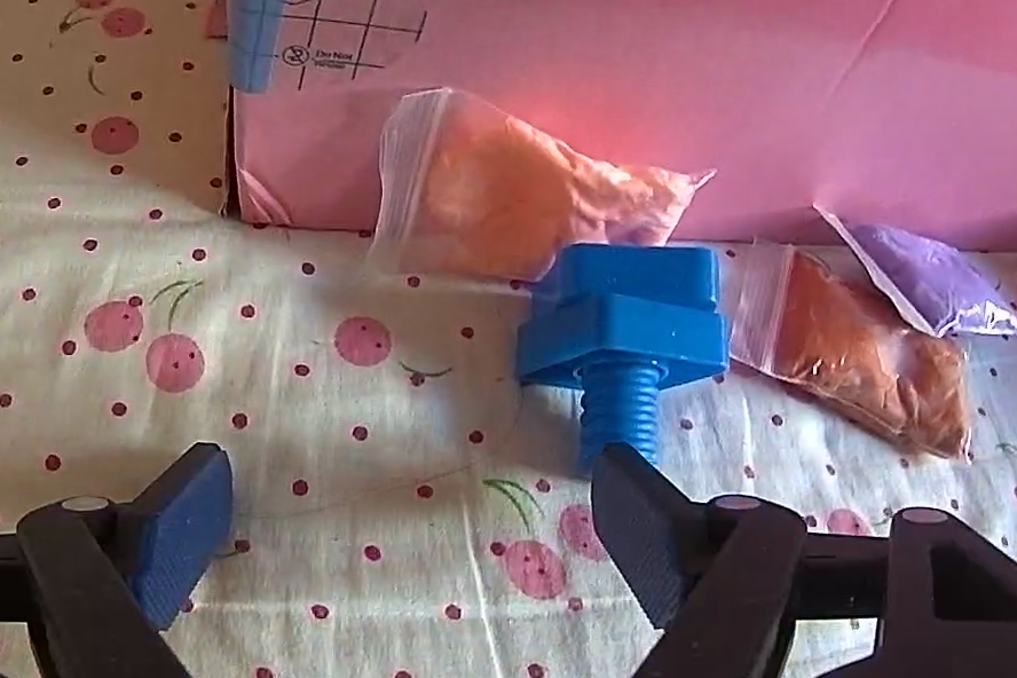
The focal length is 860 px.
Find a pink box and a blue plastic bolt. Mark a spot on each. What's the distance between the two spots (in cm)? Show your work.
Pink box: pixel (951, 72), depth ≈ 17.3 cm
Blue plastic bolt: pixel (621, 325), depth ≈ 16.3 cm
Gap across the image ≈ 10.5 cm
Depth gap = 17.3 - 16.3 = 1.0 cm
Straight-line distance = sqrt(gap across the image^2 + depth gap^2) = sqrt(10.5^2 + 1.0^2) = 10.5 cm
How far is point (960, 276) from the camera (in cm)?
20.2
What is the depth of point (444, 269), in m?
0.199
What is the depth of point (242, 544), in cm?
15.1
